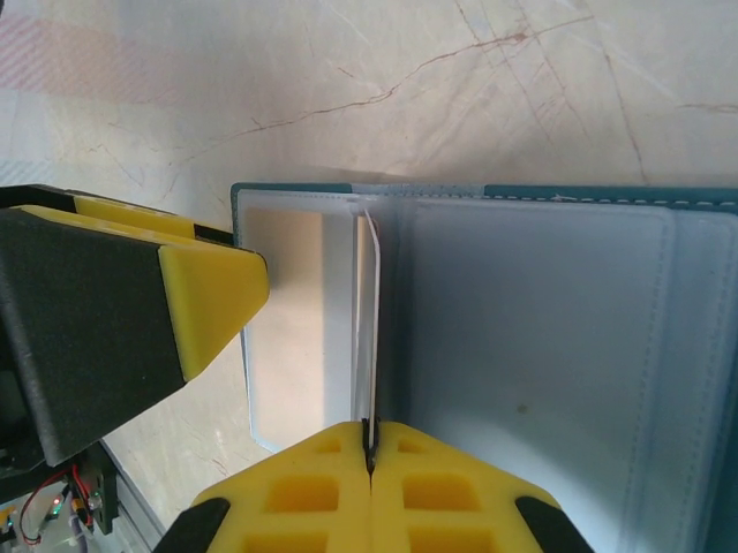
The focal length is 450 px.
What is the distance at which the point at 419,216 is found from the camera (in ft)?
0.371

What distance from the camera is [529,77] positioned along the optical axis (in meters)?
0.094

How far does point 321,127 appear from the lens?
0.140 m

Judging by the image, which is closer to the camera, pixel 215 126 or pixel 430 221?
pixel 430 221

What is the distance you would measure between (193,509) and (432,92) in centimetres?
10.0

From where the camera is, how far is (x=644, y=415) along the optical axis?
3.30 inches

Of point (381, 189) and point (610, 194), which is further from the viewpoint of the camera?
point (381, 189)

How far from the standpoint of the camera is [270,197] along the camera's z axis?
144mm

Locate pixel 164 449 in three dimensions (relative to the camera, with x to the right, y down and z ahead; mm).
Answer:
(-121, 105, 274)

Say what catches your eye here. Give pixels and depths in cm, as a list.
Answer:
- wallet (554, 347): 9.3 cm

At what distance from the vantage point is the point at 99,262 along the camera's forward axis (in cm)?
10.1

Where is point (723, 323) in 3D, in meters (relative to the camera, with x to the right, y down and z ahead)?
(0.059, 0.007, 0.074)

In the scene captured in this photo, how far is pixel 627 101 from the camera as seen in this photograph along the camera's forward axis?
83 mm

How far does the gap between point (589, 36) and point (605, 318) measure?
0.177 ft

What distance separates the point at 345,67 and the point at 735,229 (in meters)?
0.102

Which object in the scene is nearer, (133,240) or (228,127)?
(133,240)

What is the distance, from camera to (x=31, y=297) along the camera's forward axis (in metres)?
0.096

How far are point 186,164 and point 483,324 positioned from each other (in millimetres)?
160
